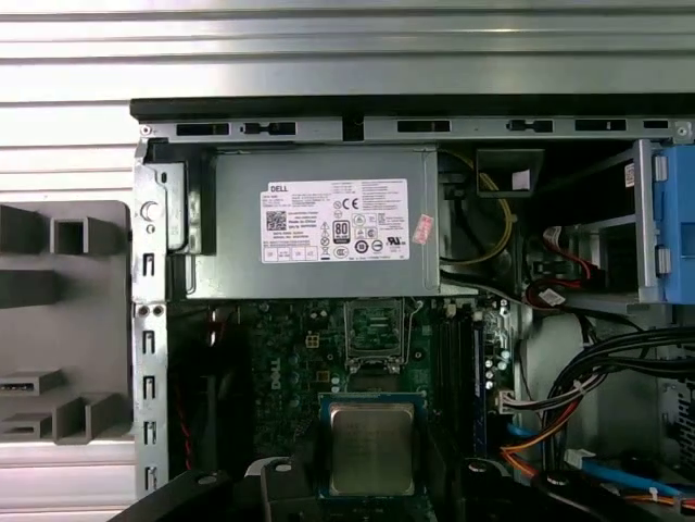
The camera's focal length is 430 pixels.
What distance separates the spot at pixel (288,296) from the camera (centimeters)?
22.5 cm
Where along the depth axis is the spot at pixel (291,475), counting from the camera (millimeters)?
105 mm
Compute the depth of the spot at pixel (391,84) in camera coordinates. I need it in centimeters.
38.8 cm
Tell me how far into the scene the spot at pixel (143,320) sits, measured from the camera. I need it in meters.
0.209 m
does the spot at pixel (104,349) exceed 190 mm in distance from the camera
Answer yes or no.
yes
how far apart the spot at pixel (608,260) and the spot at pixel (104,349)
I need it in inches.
17.8 in
